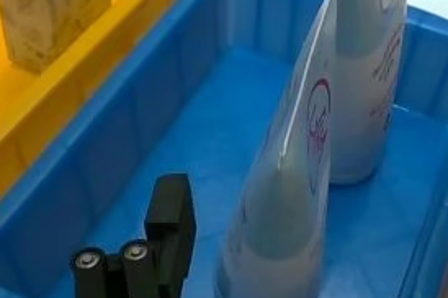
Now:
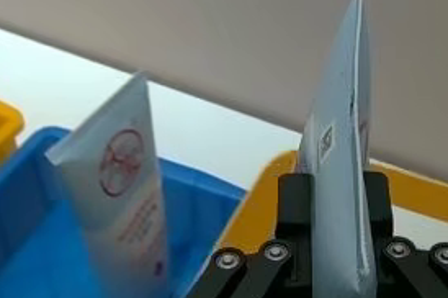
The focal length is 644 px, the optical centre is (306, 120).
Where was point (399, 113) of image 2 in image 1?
out of view
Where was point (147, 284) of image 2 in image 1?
[370, 139]
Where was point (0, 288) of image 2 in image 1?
[175, 141]
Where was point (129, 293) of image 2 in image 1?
[348, 149]
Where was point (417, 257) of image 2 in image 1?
on the gripper
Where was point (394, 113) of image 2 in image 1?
out of view
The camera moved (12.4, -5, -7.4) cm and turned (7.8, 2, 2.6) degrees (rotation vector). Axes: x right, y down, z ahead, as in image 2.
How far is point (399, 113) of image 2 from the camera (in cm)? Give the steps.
Match in image 1: out of view, so can't triangulate
Depth by eye: about 53.2 cm
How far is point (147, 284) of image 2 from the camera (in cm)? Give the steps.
Match in image 1: (370, 139)
Lens distortion: small
Corrected for the turn = (370, 139) rotated by (-7.8, -2, -2.6) degrees = (351, 225)
Shift in x = 351 - 147 = 204 px
Pixels from centre = 351 - 306 = 45 px
Depth = (focal length * move right - pixels from centre * move ahead) / shift = (644 * 12.4 - 45 * (-7.4)) / 204 = (7985.6 - (-333)) / 204 = 8318.6 / 204 = 40.8 cm
